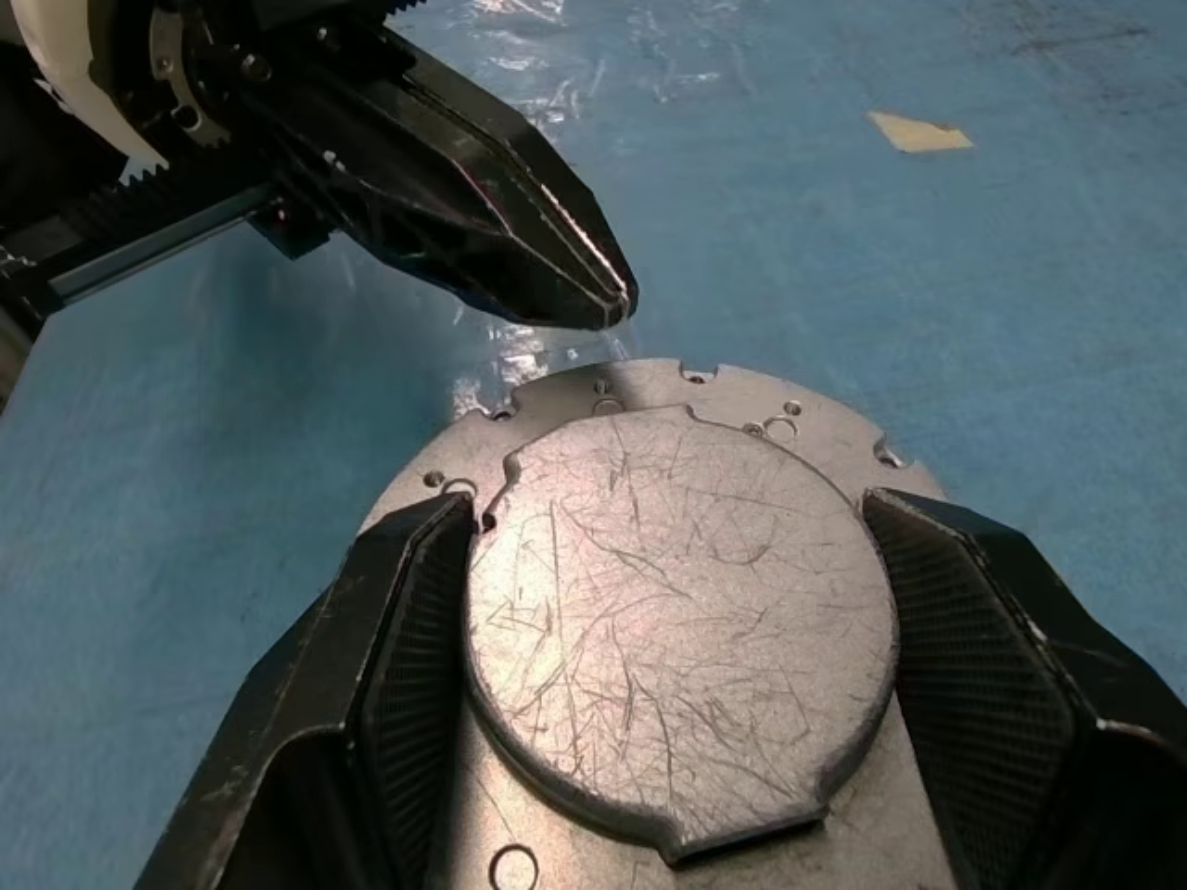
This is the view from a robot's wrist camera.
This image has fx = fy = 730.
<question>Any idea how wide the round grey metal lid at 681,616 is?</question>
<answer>Close to 5.0 cm.</answer>
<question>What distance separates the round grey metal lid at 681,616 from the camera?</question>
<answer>Estimated at 8.5 cm.</answer>
